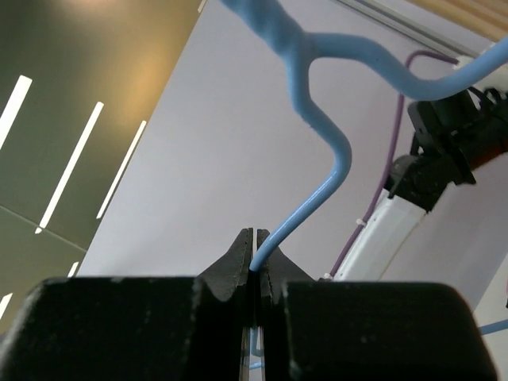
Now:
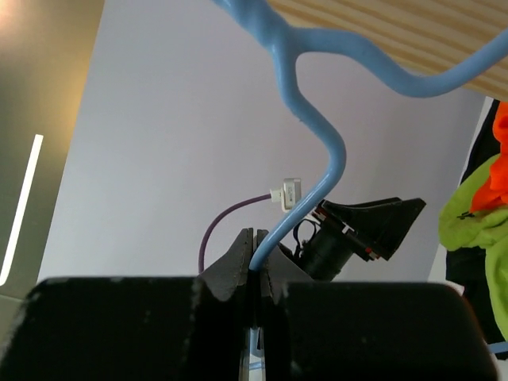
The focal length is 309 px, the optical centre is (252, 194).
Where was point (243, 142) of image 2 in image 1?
[313, 139]
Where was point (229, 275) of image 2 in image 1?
on the gripper
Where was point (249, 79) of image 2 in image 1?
[331, 81]
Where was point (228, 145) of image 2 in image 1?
[298, 139]
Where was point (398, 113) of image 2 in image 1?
hidden
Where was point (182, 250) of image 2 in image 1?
[234, 230]
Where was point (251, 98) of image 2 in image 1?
[329, 98]
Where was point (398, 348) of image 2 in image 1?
on the gripper
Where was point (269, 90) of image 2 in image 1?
[348, 94]
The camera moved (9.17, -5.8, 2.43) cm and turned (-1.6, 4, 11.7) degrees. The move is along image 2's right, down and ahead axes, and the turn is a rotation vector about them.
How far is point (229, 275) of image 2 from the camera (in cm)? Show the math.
In image 1: it moves with the camera, so can't triangulate
Depth by eye ≈ 8.3 cm
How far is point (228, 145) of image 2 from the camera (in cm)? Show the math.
In image 1: (298, 139)
Lens distortion: small
Without the rotation = (298, 139) rotated by (1.6, -4, -11.7) degrees = (264, 124)
Shift in x = 264 − 228 = 36 px
Pixels from centre = 264 − 252 = 12 px
Depth = (focal length × move right − pixels from centre × move ahead) ÷ shift = (309 × 9.17 − 12 × 2.43) ÷ 36 = (2833.53 − 29.16) ÷ 36 = 2804.37 ÷ 36 = 77.9 cm
